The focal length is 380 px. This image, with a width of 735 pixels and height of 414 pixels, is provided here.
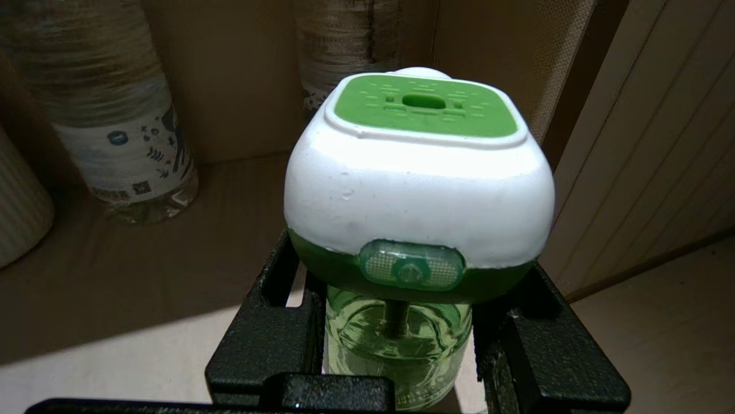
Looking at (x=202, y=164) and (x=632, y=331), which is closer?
(x=202, y=164)

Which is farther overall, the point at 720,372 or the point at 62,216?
the point at 720,372

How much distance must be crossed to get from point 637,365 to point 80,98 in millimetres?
1204

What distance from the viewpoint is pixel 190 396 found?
0.574 ft

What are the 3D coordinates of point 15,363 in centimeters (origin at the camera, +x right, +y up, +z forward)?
(-18.3, -8.1, 19.1)

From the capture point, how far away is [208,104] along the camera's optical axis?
27.9 cm

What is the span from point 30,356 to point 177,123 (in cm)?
15.5

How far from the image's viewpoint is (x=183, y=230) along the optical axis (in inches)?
10.49

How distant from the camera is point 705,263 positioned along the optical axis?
3.829ft

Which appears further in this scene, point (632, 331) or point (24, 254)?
point (632, 331)

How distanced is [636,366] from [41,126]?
47.86 inches

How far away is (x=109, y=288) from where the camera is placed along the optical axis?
0.229 meters

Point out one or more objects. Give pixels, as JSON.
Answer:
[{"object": "green liquid bottle", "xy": [397, 340]}]

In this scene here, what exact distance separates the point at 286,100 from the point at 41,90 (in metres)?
0.150

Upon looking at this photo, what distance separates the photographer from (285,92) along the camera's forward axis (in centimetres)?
29.1

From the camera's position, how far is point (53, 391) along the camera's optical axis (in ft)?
0.587

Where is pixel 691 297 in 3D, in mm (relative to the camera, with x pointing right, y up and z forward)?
(949, -265, 1088)

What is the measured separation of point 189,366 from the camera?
190mm
